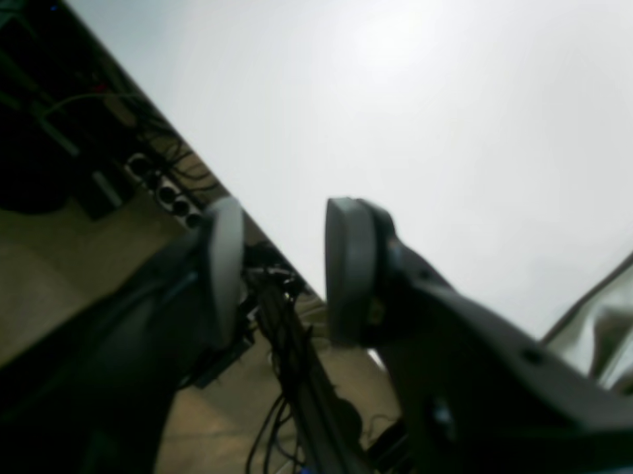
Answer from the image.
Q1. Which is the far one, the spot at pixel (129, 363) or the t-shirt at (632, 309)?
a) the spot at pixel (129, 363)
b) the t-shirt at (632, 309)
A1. b) the t-shirt at (632, 309)

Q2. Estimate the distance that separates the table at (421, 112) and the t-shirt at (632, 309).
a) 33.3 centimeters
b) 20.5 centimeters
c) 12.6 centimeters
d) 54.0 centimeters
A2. b) 20.5 centimeters

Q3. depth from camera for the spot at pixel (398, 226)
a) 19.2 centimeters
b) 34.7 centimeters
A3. a) 19.2 centimeters

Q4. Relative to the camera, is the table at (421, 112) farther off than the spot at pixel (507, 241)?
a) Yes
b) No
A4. b) No

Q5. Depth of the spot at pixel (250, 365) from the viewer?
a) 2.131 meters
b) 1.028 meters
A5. b) 1.028 meters

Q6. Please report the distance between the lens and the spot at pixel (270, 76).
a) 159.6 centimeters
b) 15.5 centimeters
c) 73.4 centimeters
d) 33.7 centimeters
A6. b) 15.5 centimeters

